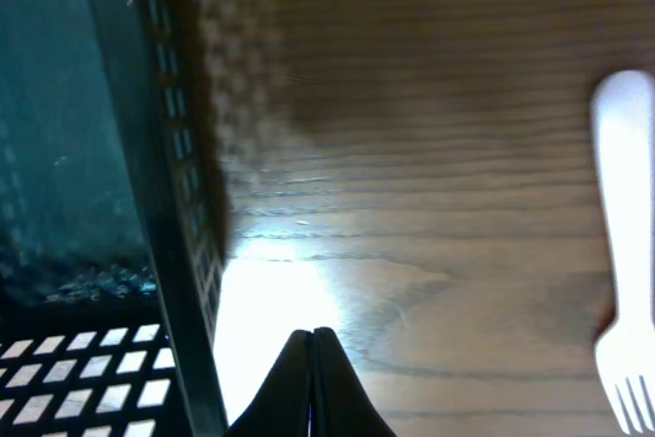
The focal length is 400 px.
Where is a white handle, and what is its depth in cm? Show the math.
Position in the image: (626, 102)
Edge pixels: (602, 195), (654, 195)
Span in the image = 654 - 602 = 52 px
Actual span ~ 2.2 cm
Depth = focal length * actual span / span in the image = 400 * 2.2 / 52 = 16.9 cm
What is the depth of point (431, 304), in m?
0.176
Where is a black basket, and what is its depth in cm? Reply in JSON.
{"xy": [71, 257], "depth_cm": 16.3}
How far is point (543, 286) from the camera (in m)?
0.176
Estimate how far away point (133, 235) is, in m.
0.161
